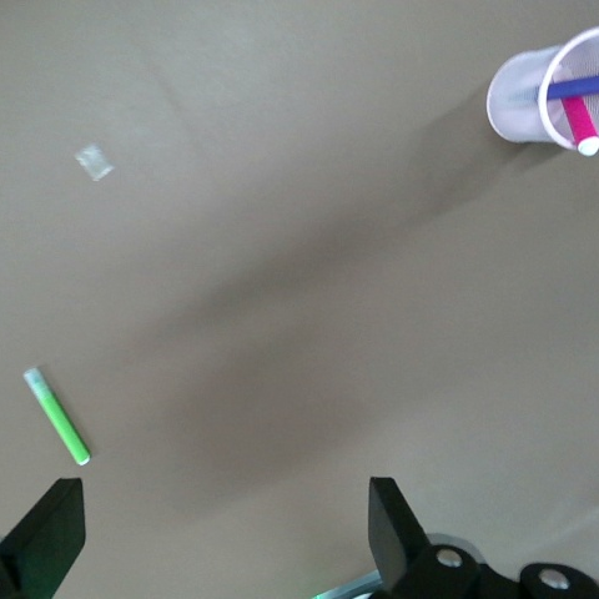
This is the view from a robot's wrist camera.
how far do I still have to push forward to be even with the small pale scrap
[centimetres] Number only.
32.0

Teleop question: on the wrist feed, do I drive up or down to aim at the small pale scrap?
up

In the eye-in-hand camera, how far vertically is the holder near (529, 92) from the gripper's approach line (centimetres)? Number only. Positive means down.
-21.9

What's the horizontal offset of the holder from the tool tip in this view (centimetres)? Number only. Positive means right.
+23.9

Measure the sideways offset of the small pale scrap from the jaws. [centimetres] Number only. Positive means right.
-15.0

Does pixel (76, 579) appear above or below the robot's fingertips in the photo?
below

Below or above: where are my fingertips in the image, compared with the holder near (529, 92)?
below

